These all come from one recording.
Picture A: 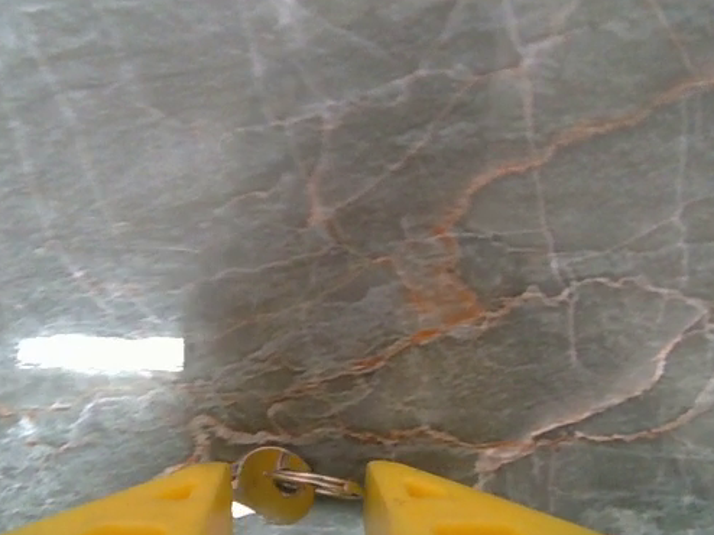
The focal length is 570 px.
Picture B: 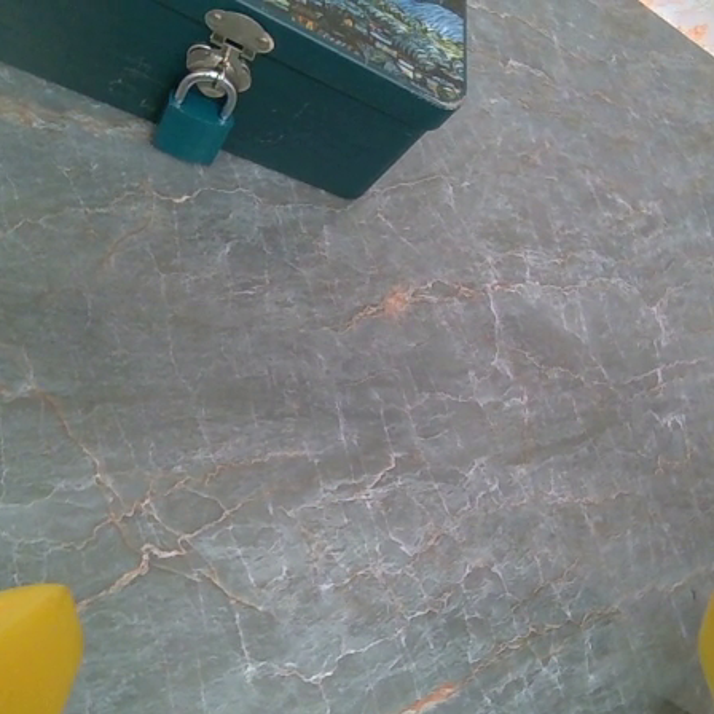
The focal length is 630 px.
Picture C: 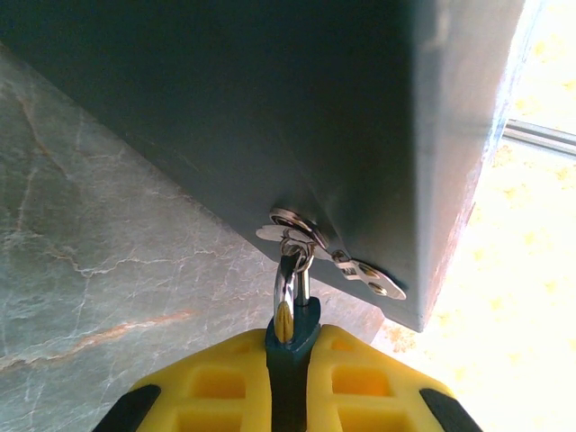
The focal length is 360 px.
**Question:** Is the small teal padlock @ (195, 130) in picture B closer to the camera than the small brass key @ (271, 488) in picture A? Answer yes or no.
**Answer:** no

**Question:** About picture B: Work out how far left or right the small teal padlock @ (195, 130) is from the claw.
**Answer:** left: 7.4 cm

